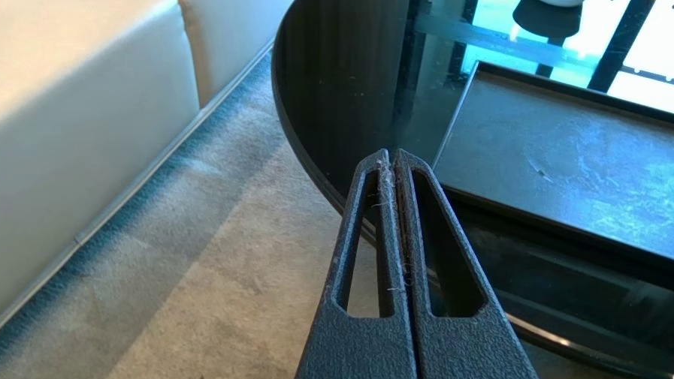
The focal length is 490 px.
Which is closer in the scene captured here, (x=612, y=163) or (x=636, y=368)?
(x=636, y=368)

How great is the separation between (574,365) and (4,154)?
3.039 ft

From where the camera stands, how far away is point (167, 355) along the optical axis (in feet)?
2.75

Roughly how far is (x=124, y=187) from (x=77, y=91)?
228 millimetres

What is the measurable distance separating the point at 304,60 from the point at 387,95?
0.13m

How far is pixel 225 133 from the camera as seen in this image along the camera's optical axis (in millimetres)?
1238

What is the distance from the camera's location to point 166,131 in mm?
975

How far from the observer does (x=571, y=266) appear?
450mm

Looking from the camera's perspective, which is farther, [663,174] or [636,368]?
[663,174]

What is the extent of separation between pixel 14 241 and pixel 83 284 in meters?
0.27

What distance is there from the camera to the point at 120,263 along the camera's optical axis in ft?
3.18

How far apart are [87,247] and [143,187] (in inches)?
7.13

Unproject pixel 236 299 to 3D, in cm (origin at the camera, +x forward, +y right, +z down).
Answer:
(92.1, -18.8, 20.7)

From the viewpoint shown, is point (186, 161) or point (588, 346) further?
point (186, 161)

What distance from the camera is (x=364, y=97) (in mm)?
614

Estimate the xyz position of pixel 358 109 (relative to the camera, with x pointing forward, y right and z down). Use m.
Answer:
(0.596, 0.026, -0.096)

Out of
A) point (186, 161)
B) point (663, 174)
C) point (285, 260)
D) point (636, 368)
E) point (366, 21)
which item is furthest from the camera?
point (186, 161)

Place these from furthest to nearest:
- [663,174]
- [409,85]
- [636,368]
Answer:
[409,85], [663,174], [636,368]

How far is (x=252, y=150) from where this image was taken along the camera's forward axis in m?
1.20

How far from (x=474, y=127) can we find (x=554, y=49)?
25.4 cm

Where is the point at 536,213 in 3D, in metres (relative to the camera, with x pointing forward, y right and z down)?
(0.491, 0.200, 0.025)

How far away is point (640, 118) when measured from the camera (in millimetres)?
601

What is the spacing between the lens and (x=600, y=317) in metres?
0.42
